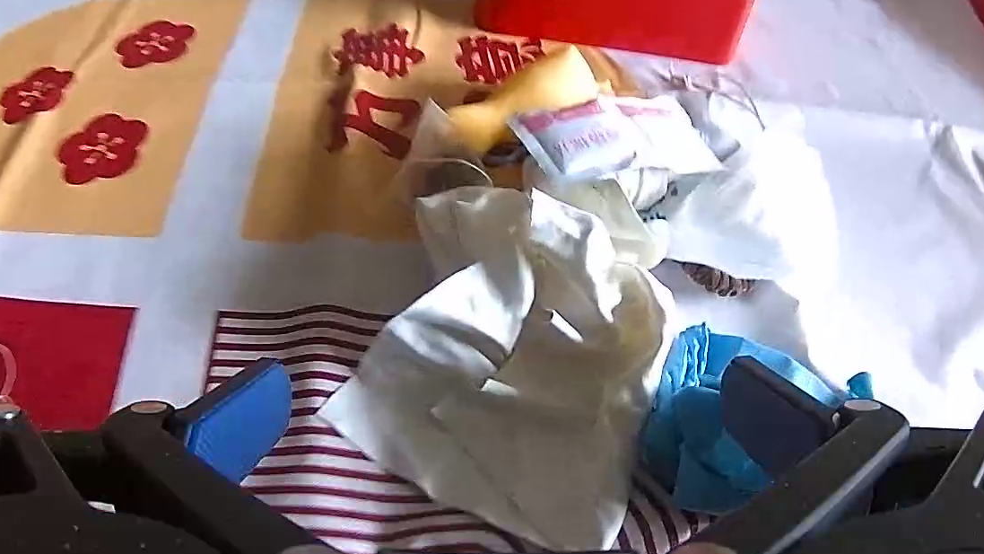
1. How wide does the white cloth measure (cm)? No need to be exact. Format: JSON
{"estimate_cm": 9}
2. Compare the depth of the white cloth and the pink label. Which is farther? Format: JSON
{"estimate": "pink label"}
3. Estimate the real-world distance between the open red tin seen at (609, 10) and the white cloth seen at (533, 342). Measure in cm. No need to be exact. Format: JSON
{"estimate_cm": 25}
